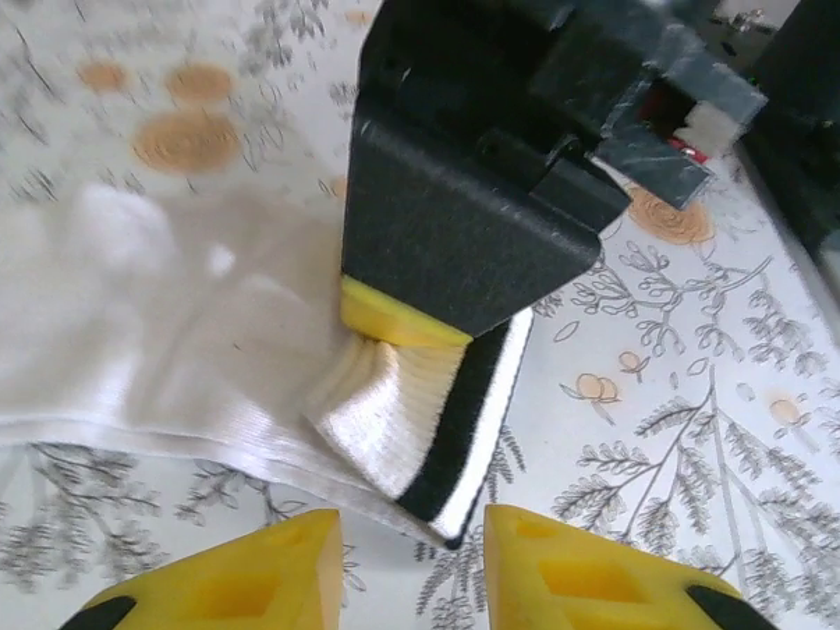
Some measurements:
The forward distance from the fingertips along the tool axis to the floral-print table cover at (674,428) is 2.8 inches.
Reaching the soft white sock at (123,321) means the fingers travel 3.3 inches left, 0.2 inches up and 3.1 inches forward.
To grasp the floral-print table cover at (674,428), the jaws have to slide right.
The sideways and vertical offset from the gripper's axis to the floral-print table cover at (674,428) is 3.4 inches right and 1.2 inches down.
